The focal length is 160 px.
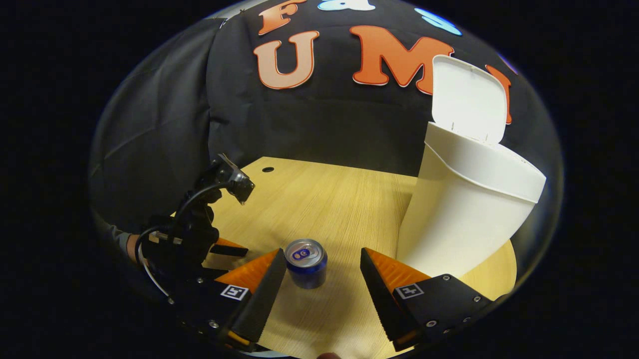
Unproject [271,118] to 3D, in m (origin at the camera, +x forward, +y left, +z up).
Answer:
(0.672, 0.231, 0.351)

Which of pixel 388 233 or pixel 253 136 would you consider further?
pixel 253 136

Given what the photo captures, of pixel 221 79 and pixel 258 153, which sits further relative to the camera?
pixel 258 153

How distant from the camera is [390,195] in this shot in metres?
0.490

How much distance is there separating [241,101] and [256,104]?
0.272ft

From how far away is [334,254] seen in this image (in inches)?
11.76

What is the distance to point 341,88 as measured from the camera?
482 mm

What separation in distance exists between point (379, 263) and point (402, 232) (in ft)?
0.771

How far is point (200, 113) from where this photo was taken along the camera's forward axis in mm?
520

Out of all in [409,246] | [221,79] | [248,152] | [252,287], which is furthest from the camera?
[248,152]

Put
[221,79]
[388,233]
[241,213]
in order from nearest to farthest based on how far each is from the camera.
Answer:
[388,233] → [241,213] → [221,79]

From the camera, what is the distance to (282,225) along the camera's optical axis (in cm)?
38.2

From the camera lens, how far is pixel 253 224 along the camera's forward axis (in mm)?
378

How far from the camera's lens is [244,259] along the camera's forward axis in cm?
27.4

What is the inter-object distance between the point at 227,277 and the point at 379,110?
622 mm

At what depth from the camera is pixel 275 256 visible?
0.128 m

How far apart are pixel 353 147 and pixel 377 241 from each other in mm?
445

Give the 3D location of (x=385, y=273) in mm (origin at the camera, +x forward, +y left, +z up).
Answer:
(92, -46, -74)

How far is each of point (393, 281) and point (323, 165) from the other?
2.180 ft

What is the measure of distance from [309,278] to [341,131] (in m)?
0.581

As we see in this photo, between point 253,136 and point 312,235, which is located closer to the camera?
point 312,235

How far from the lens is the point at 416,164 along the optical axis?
1.865 ft

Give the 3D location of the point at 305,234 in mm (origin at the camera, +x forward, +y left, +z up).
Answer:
(356, 37, -132)
